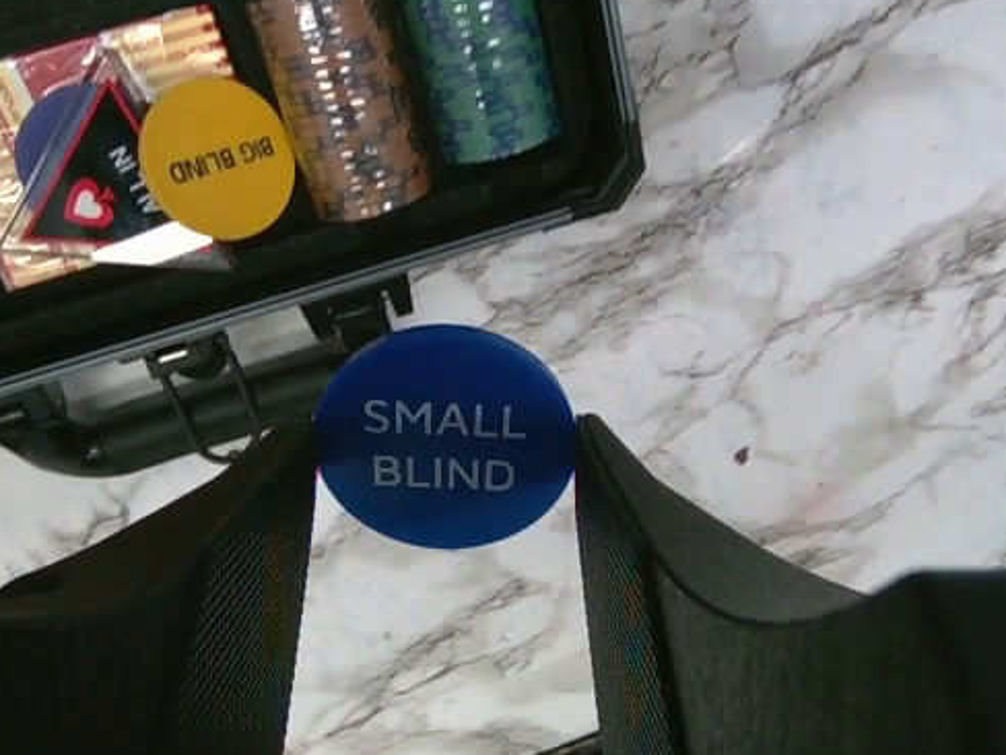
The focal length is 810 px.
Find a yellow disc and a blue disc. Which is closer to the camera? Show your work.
Yellow disc: pixel (213, 147), depth ≈ 23.7 cm
Blue disc: pixel (446, 430), depth ≈ 14.6 cm
Depths: 14.6 < 23.7
Closer: blue disc
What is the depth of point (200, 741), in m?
0.080
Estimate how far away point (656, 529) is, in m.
0.091
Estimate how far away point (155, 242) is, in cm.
24.2
